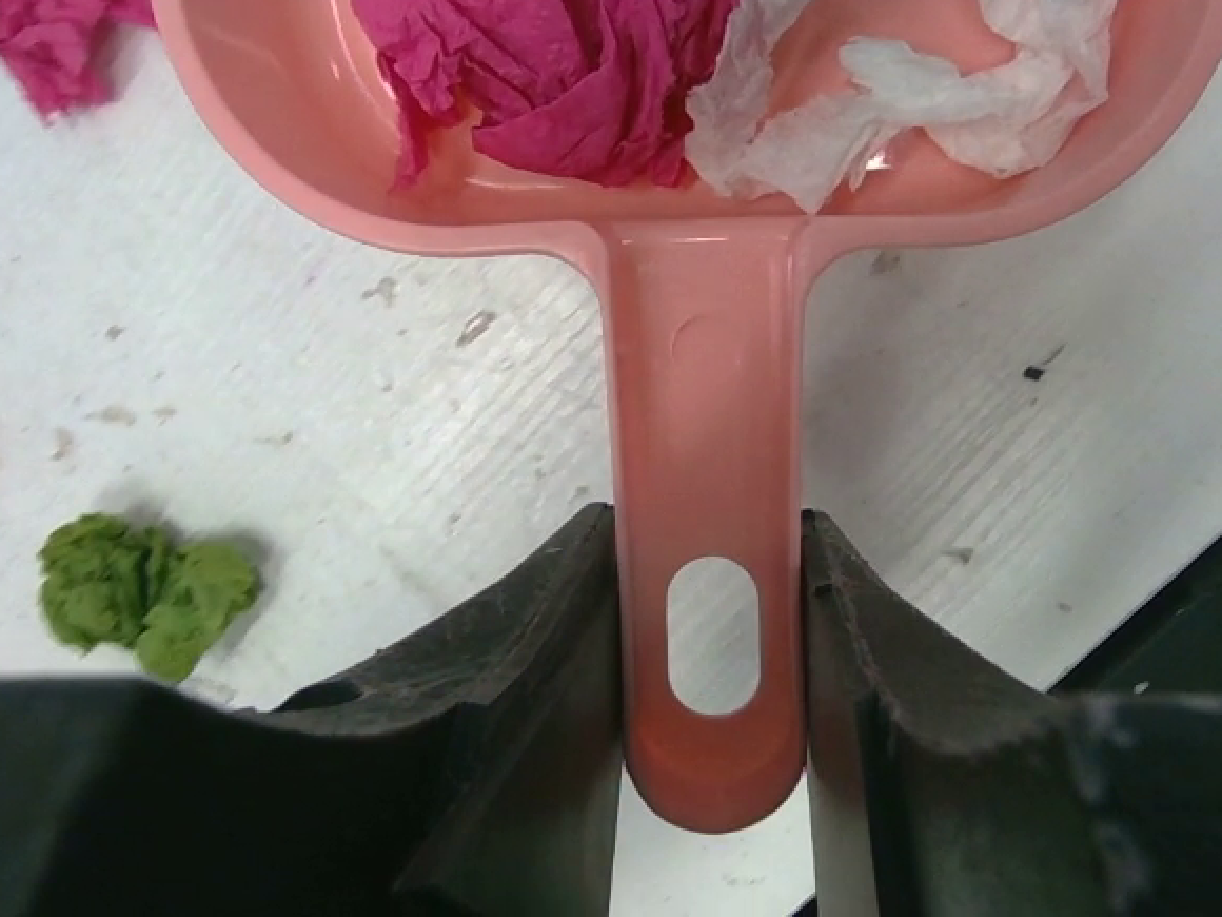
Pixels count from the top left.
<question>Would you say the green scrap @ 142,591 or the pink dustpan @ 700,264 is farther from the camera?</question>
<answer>the green scrap</answer>
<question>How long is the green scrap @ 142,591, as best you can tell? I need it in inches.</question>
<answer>1.7 inches</answer>
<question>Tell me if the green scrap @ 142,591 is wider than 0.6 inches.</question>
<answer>yes</answer>
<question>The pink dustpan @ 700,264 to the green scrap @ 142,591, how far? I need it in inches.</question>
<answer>7.1 inches</answer>
